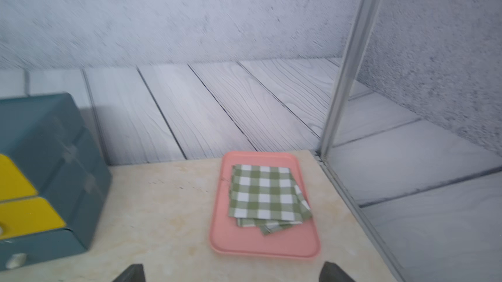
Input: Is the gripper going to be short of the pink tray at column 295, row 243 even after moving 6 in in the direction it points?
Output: Yes
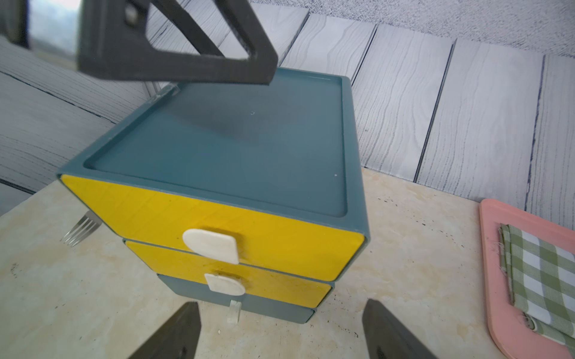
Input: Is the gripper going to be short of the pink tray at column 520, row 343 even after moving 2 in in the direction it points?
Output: Yes
